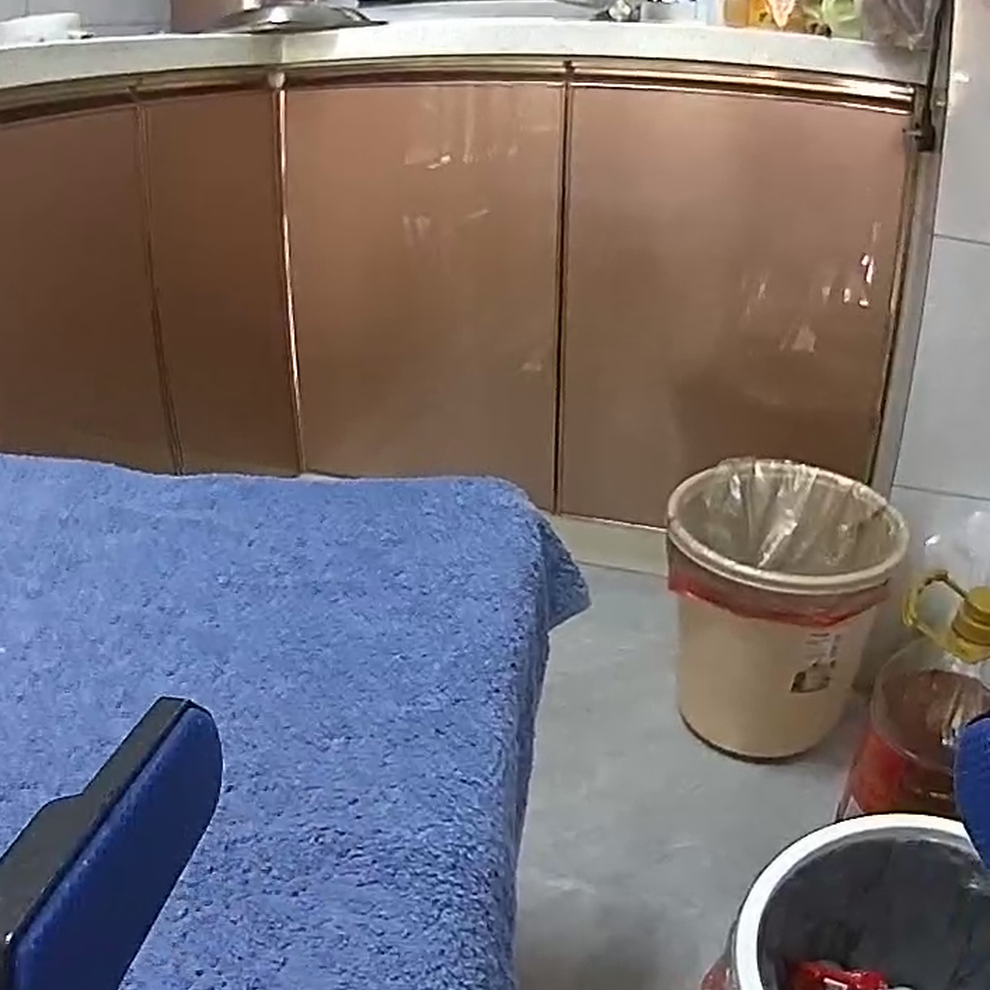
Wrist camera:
Q: What's the span of the beige bin along its longest direction in centimetres? No need to be exact. Just the number.
A: 36
Q: Estimate depth: the beige bin. Give it in centimetres. No need to be exact. Just the number.
A: 105
